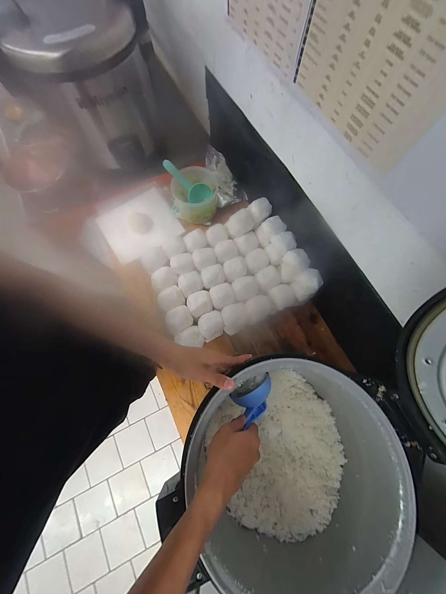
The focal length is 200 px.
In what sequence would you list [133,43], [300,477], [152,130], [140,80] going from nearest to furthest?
[300,477], [133,43], [140,80], [152,130]

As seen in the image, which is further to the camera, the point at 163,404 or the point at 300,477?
the point at 163,404

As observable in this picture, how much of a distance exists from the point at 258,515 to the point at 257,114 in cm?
96.5

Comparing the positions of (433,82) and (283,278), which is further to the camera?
(283,278)

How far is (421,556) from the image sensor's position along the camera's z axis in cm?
33.1

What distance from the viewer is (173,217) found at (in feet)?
2.643

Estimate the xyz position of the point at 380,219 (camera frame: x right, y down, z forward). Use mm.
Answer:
(304, -151, 393)

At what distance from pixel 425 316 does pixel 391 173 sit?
0.250 metres

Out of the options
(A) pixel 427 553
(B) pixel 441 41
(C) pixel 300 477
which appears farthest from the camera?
(C) pixel 300 477

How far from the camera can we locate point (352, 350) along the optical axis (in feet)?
2.119

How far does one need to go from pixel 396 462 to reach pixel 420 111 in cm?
52.3

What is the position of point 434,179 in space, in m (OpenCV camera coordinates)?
(0.341, -0.190, 0.327)

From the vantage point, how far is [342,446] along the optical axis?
1.512ft

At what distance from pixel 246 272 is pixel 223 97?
1.861 feet

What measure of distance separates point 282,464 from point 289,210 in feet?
2.255

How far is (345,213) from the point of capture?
0.465m

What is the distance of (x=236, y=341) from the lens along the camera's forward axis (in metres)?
0.697

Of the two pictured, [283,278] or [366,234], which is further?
[283,278]

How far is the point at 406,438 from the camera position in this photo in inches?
13.73

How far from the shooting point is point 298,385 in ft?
1.682

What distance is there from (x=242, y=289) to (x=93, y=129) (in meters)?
0.698

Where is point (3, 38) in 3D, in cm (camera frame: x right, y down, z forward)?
(-51.6, -61.0, 47.8)

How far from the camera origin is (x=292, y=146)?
506 millimetres
